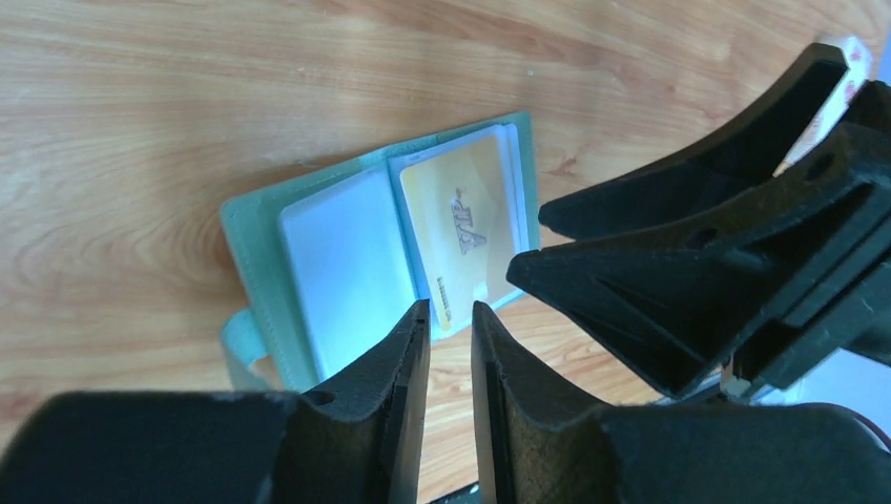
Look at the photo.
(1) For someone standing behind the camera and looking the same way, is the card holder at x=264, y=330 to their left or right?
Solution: left
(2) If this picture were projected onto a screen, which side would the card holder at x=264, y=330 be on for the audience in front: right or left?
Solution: left
